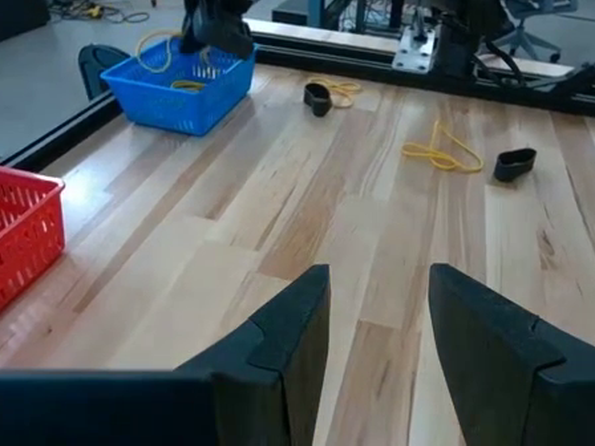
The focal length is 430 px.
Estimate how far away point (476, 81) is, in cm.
57.2
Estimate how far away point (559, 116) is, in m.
0.553
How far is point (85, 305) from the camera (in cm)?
28.7
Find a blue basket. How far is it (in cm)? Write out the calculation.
Location: (185, 112)
Edges: (104, 71), (241, 97)
Size in pixels = sqrt((241 - 104)**2 + (97 - 71)**2) = 139 px
True size ~ 14.4 cm
Distance = focal length * true size / size in pixels = 430 * 14.4 / 139 = 44.5 cm
